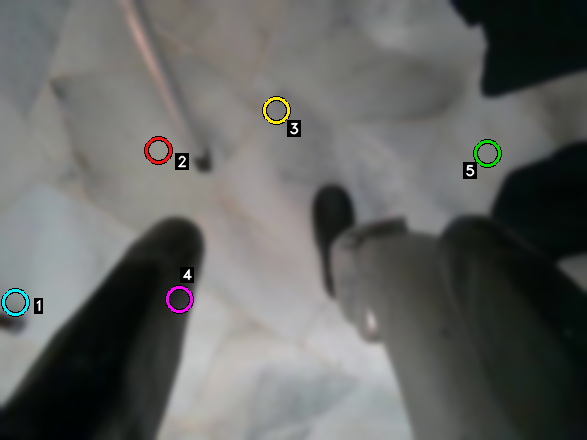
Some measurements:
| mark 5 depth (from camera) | 60 centimetres. |
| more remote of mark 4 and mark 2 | Mark 2. |
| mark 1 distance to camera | 63 centimetres. |
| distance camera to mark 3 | 59 centimetres. |
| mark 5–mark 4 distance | 63 centimetres. |
